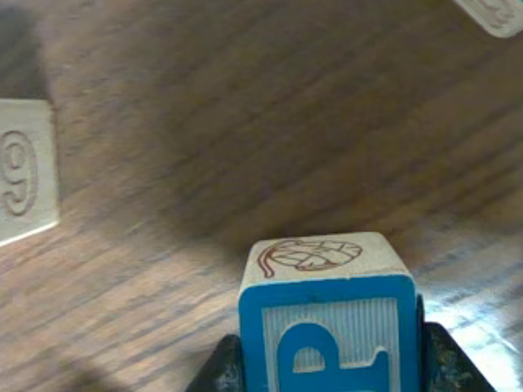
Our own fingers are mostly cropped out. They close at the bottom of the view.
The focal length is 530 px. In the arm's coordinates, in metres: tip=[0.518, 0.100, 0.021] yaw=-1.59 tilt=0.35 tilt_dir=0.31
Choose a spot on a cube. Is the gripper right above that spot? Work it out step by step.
Cube: pixel (329, 301)
Going straight down, the gripper lands at: (320, 381)
Error right in the image ~ 0.002 m
Error up in the image ~ 0.016 m
Image right, in the arm's axes = (cos(yaw), sin(yaw)) = (cos(-1.59), sin(-1.59)) = (-0.019, -1.000)
Image up, in the arm's axes = (-sin(yaw), cos(yaw)) = (1.000, -0.019)
Move = error right * image right + error up * image up = 0.002 * (-0.019, -1.000) + 0.016 * (1.000, -0.019) = (0.016, -0.002) m
Goal = tip + move = (0.518, 0.100) + (0.016, -0.002) = (0.534, 0.098) m
Distance to move = sqrt(0.016**2 + (-0.002)**2) = 0.016 m
Lined up (within 0.02 m)? 0.016 < 0.02, so yes
